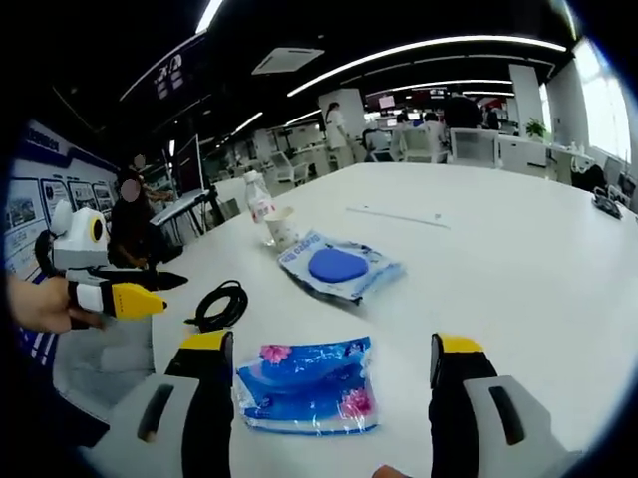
### Say how much deeper pixel x=496, y=231 sits than the tissue pack at pixel x=309, y=383.
0.151 metres

### Say how much deeper pixel x=213, y=320 sits than pixel x=366, y=421.
0.147 metres

### Say how much deeper pixel x=414, y=161 sits than pixel x=298, y=381.
2.276 metres

### Say how much deeper pixel x=387, y=282 sits than pixel x=361, y=359.
0.135 metres

### What's the 3D distance pixel x=361, y=359 to the tissue pack at pixel x=309, y=383?
0.058 metres

